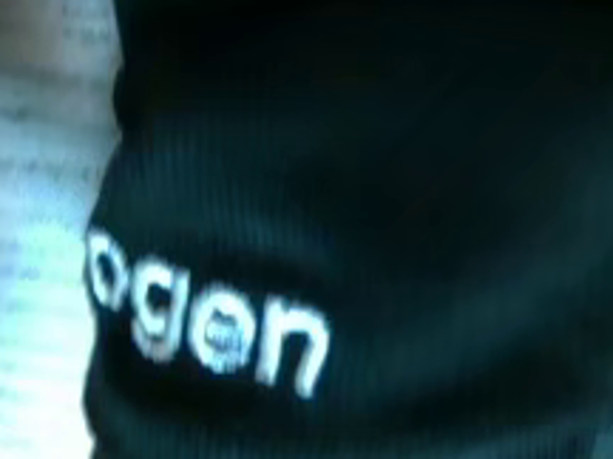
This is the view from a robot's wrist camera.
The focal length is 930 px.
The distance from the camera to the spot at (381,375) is 7.5 cm.
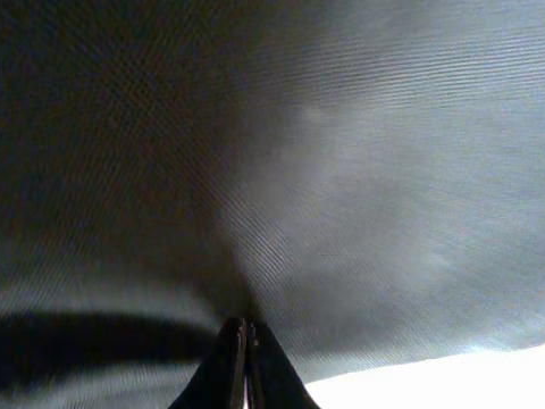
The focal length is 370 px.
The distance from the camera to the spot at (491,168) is 9.4 cm.
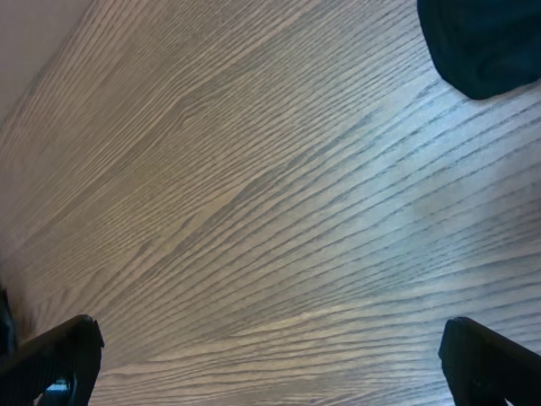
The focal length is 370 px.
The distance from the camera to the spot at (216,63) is 31.9 cm.
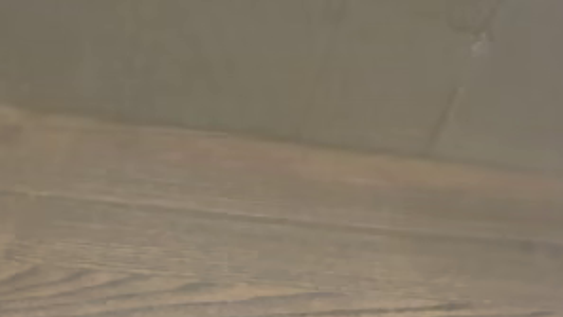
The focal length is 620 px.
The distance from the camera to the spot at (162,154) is 55.8 cm.
